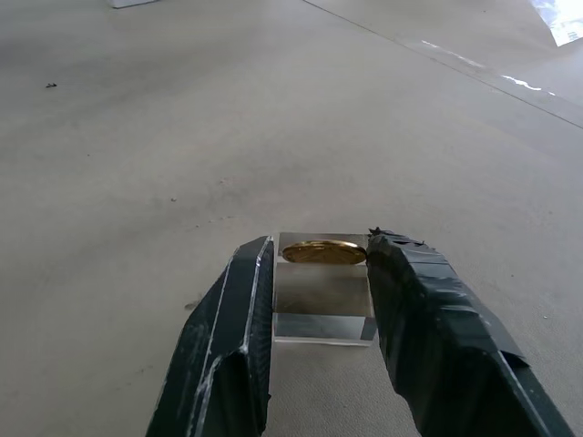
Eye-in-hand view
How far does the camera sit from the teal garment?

The camera can't see the teal garment from here.

Point to the gold coin, then give the depth in cm.

(x=324, y=252), 10.2 cm

